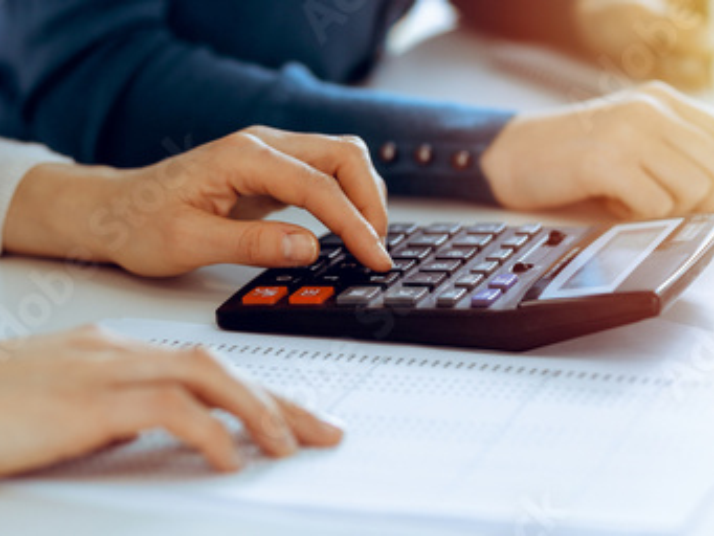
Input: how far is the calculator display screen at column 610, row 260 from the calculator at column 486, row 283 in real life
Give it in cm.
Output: approximately 4.2 cm
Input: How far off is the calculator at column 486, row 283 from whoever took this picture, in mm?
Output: approximately 586 mm
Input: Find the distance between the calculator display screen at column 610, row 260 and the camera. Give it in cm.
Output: approximately 58.7 cm
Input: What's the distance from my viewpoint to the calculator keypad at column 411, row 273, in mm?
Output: approximately 607 mm
